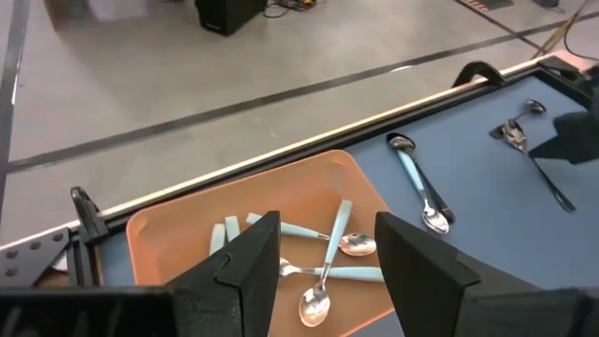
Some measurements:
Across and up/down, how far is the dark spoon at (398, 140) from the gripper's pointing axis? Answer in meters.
0.139 meters to the right, 0.061 meters down
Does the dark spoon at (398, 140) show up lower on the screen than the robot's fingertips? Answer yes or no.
No
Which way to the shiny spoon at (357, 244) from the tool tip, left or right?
Right
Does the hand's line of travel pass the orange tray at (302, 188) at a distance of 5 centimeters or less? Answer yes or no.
No
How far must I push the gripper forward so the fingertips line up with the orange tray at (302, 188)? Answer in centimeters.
Around 27.3 centimeters
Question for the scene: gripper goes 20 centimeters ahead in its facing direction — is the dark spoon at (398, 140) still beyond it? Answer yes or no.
Yes
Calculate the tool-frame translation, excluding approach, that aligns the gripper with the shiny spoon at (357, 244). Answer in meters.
0.053 meters to the right, 0.146 meters down
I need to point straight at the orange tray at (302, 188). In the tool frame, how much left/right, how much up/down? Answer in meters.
0.010 meters to the left, 0.102 meters down
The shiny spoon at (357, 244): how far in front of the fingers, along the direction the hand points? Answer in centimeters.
Around 20.9 centimeters
